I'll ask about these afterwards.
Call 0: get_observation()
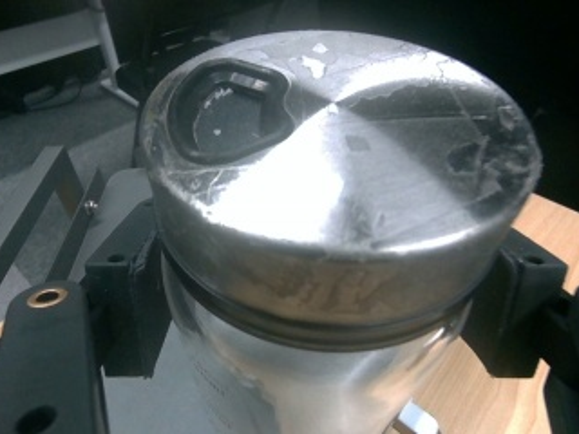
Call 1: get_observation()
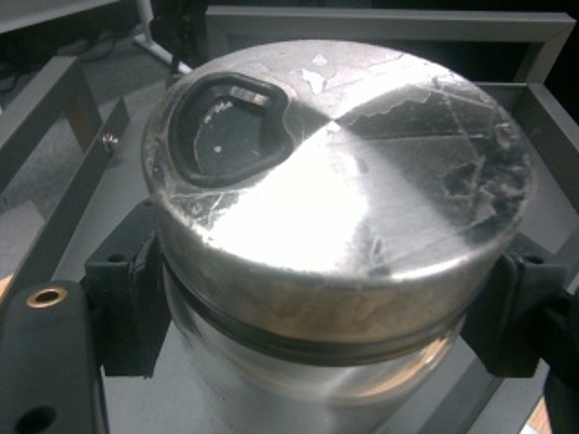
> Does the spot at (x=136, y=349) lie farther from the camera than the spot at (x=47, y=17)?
No
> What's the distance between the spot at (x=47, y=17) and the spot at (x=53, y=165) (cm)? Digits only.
66
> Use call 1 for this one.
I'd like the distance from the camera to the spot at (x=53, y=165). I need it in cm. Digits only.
136
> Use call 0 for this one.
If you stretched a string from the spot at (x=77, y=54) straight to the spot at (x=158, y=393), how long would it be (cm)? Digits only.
221
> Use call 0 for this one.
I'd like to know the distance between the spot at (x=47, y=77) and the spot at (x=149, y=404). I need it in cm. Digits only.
218
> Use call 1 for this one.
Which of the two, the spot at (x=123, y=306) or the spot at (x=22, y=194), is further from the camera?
spot at (x=22, y=194)
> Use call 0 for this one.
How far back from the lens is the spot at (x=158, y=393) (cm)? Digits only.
26
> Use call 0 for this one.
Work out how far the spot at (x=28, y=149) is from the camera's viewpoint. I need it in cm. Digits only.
161
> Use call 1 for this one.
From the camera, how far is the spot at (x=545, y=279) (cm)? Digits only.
8
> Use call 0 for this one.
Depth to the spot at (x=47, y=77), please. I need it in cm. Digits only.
193
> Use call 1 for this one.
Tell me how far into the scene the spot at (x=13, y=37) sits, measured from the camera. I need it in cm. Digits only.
171
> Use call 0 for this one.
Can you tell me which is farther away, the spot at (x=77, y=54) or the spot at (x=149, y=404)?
spot at (x=77, y=54)
